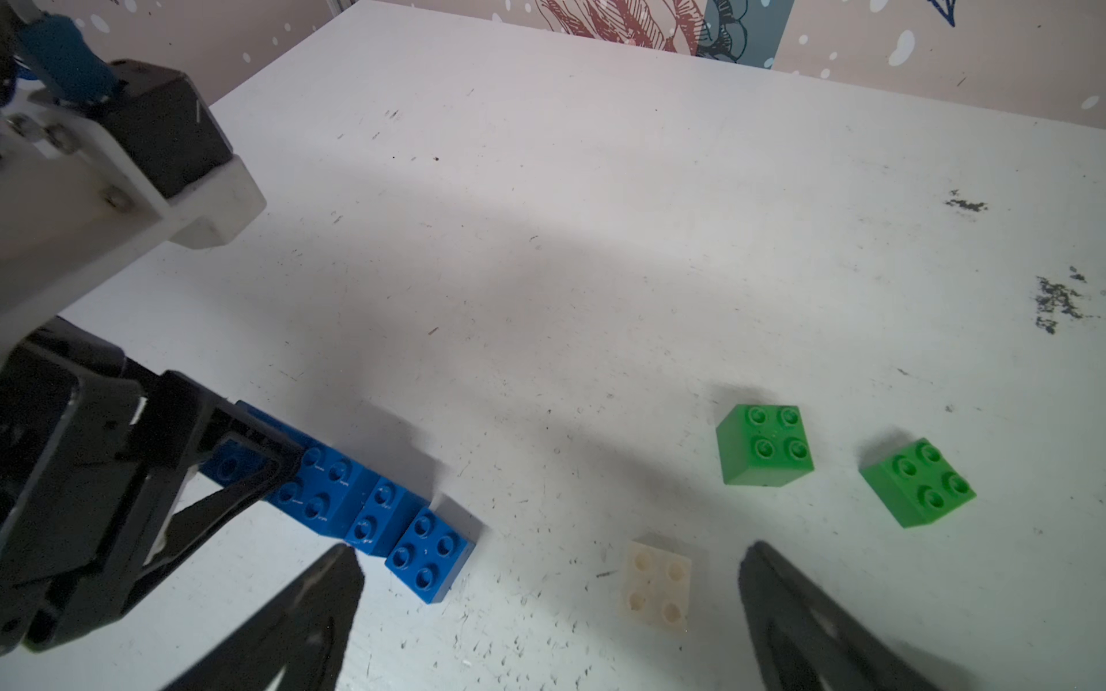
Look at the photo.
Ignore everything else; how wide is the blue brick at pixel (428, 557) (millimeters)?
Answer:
34 millimetres
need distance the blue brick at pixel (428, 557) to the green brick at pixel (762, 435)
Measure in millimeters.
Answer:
181 millimetres
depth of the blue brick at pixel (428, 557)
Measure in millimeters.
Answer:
198 millimetres
